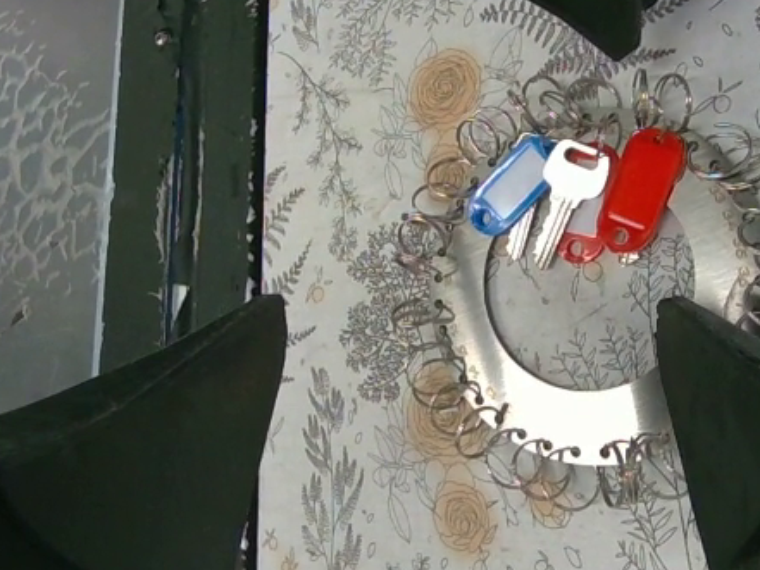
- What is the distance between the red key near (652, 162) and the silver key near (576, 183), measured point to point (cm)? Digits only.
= 3.1
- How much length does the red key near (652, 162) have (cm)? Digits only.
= 4.9
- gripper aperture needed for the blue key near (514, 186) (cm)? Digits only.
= 2.1
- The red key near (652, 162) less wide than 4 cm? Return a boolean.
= true
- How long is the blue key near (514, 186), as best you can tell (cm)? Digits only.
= 4.9
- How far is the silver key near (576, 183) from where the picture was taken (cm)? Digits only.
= 26.8
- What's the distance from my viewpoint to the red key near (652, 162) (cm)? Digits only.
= 25.3
